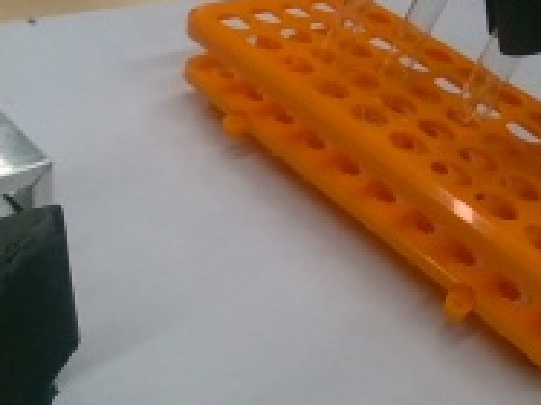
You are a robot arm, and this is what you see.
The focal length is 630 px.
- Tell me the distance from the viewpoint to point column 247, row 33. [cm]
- 30.9 cm.
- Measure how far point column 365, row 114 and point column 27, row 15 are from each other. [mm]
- Just about 255 mm.
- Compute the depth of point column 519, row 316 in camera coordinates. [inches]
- Close to 9.2 in.
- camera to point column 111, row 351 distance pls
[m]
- That's 0.215 m.
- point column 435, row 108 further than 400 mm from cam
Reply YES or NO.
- NO
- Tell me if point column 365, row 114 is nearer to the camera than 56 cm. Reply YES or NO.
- YES
